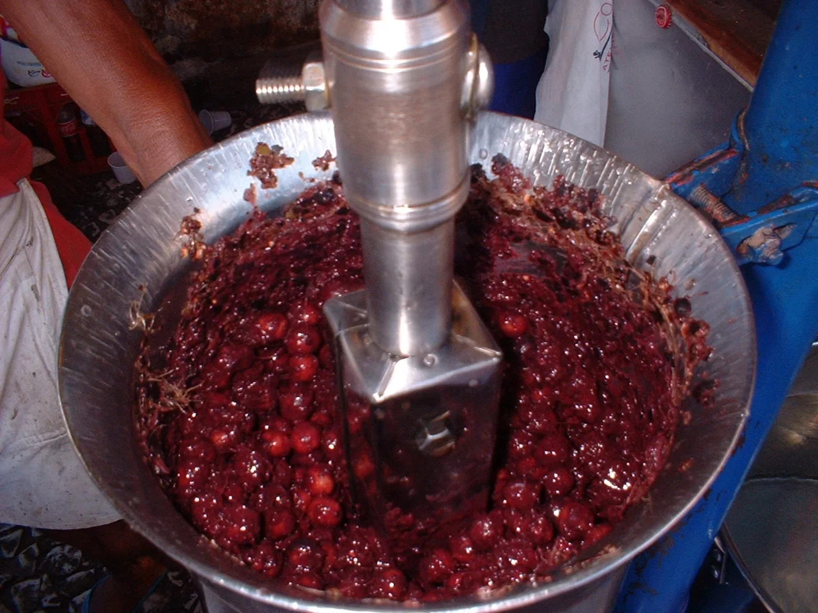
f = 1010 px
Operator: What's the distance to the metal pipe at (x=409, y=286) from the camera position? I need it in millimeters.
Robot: 447 millimeters.
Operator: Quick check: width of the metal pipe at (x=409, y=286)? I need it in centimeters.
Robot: It's about 3.8 centimeters across.
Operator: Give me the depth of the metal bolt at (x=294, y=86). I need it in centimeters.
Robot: 41.1 centimeters or so.
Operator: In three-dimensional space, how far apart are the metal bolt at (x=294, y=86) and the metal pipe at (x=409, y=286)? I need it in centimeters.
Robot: That's roughly 10.1 centimeters.
